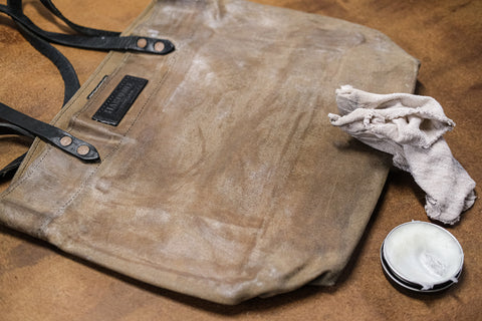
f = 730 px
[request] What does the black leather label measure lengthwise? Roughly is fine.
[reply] 0.07 meters.
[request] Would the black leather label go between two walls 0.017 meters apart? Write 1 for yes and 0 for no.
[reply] 0
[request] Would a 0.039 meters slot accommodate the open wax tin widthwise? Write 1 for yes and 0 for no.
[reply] 0
